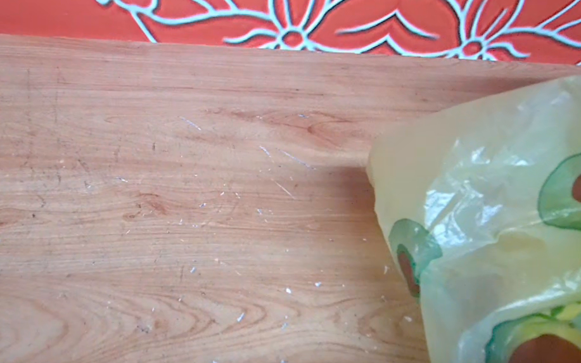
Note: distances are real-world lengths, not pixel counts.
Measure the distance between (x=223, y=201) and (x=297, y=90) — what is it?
0.176 metres

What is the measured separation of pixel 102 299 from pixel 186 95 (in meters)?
0.217

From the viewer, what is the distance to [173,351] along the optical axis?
0.628 ft

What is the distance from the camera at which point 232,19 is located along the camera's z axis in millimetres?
481

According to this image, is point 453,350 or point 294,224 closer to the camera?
point 453,350

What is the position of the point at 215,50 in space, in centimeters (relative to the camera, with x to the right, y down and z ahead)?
(-8.2, -13.0, 45.5)

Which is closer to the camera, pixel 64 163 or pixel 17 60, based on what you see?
pixel 64 163

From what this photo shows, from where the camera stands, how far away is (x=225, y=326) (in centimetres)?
21.0

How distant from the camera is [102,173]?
0.271m

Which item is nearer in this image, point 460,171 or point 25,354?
point 25,354

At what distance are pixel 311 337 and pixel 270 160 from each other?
141 millimetres

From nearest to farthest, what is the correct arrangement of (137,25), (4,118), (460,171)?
(460,171) < (4,118) < (137,25)

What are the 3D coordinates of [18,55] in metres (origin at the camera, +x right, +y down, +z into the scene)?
(-0.261, -0.116, 0.365)

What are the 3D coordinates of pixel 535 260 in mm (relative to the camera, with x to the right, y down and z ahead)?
(90, 29, 193)

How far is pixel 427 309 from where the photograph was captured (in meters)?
0.200

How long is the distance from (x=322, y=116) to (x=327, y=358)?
0.740 feet

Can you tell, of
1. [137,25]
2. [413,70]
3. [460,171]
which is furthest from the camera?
[413,70]

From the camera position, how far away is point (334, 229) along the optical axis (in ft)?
0.942

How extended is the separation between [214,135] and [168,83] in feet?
0.283

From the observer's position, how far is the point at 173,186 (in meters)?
0.279

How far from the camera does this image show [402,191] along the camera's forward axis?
0.232 meters

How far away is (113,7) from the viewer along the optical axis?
421 mm

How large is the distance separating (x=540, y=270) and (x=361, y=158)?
0.179 metres
